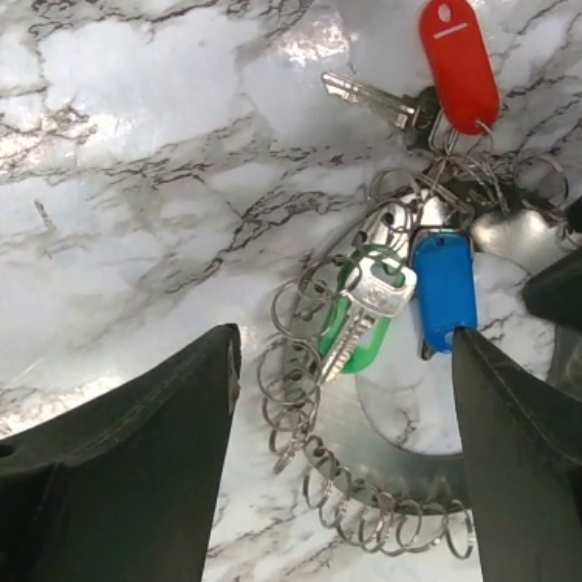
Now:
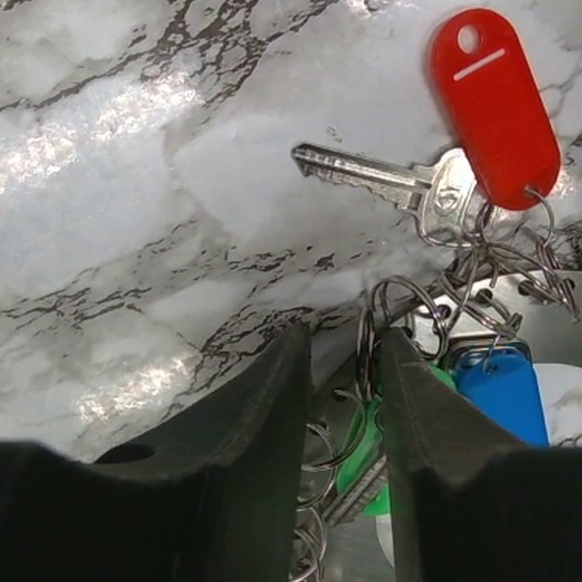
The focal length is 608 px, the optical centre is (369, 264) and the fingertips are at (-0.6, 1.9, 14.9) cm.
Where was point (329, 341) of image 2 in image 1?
[334, 220]
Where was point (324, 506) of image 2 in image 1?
[315, 358]
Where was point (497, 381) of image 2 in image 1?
[443, 252]
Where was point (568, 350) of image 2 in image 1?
[500, 245]
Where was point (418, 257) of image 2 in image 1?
[402, 163]
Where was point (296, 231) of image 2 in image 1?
[319, 134]
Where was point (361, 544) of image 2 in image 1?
[341, 399]
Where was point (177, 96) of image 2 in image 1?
[250, 27]
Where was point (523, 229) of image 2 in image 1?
[473, 152]
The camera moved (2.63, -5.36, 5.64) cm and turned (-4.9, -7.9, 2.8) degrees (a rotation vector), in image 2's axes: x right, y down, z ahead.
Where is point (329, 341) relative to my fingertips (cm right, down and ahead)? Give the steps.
Same point in image 1: (334, 220)
Lens distortion: small
Without the rotation = (334, 220) rotated by (4.9, 7.9, -2.8) degrees = (415, 167)
Shift in y = 167 - 341 = -174 px
Pixels from centre = 167 - 264 = -97 px
Depth = (focal length · move down - pixels from centre · move ahead) / shift = (608 · (-5.36) - (-97) · 5.64) / (-174) = (-3258.88 - (-547.08)) / (-174) = -2711.8 / (-174) = 15.6 cm
Right of the camera = (x - centre x) · depth / focal length = (329 - 369) · 15.6 / 608 = -1.0 cm
Down from the camera = (y - centre y) · depth / focal length = (341 - 264) · 15.6 / 608 = 2.0 cm
Offset = (right, down, depth) - fingertips = (-1.0, 2.0, 15.6) - (-0.6, 1.9, 14.9) = (-0.4, 0.1, 0.7) cm
Is that point where the fingertips would close? yes
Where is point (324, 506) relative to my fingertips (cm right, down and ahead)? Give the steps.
Same point in image 1: (315, 358)
Lens distortion: small
Without the rotation = (315, 358) rotated by (4.9, 7.9, -2.8) degrees = (402, 306)
Shift in y = 306 - 506 = -200 px
Pixels from centre = 306 - 264 = 42 px
Depth = (focal length · move down - pixels from centre · move ahead) / shift = (608 · (-5.36) - 42 · 5.64) / (-200) = (-3258.88 - 236.88) / (-200) = -3495.76 / (-200) = 17.5 cm
Right of the camera = (x - centre x) · depth / focal length = (324 - 369) · 17.5 / 608 = -1.3 cm
Down from the camera = (y - centre y) · depth / focal length = (506 - 264) · 17.5 / 608 = 7.0 cm
Offset = (right, down, depth) - fingertips = (-1.3, 7.0, 17.5) - (-0.6, 1.9, 14.9) = (-0.7, 5.1, 2.6) cm
Is that point where the fingertips would close? no
